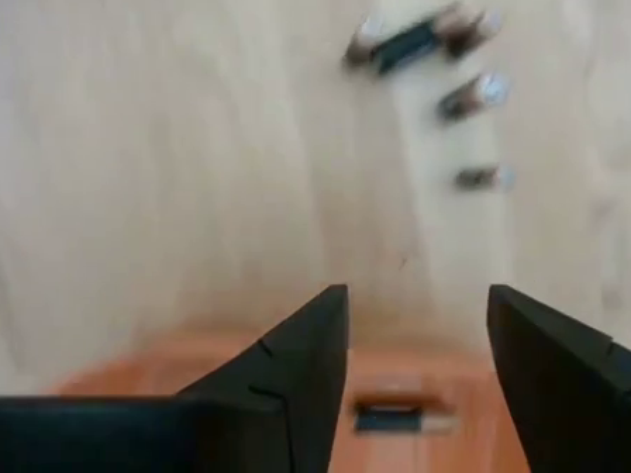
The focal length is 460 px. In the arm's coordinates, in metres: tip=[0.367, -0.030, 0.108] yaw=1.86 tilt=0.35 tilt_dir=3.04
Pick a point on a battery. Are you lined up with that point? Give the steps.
Battery: at (480, 93)
Going straight down, the gripper lands at: (370, 254)
Error right in the picture: about 0.043 m
Error up in the picture: about 0.070 m
Picture right, in the arm's axes = (cos(yaw), sin(yaw)) = (cos(1.86), sin(1.86)) = (-0.285, 0.958)
Picture up, in the arm's axes = (-sin(yaw), cos(yaw)) = (-0.958, -0.285)
Move = error right * picture right + error up * picture up = 0.043 * (-0.285, 0.958) + 0.070 * (-0.958, -0.285) = (-0.079, 0.021) m
New position = tip + move = (0.367, -0.030) + (-0.079, 0.021) = (0.288, -0.009) m
Length of the move = sqrt((-0.079)^2 + 0.021^2) = 0.082 m
Lined up (within 0.02 m)? 0.082 >= 0.02, so no
